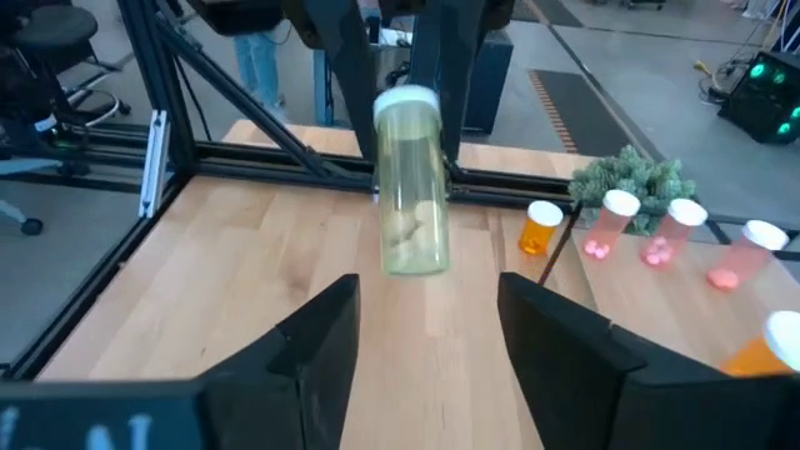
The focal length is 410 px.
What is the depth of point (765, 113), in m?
2.86
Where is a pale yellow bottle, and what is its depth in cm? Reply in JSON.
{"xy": [415, 241], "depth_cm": 12.9}
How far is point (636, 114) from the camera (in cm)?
299.1
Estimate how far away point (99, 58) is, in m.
2.74
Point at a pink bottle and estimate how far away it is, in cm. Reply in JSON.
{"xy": [688, 214], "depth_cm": 32.7}
